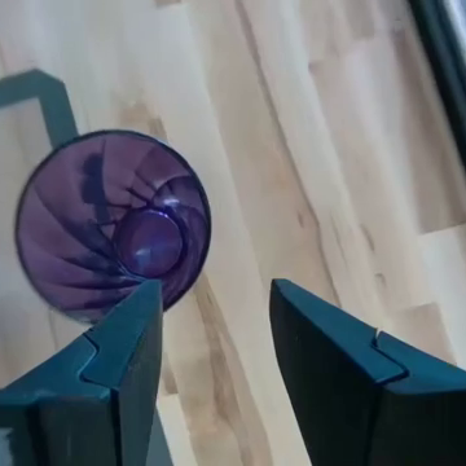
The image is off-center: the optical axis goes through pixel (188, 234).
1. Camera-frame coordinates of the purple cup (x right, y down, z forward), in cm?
[-3.2, -1.0, 19.2]
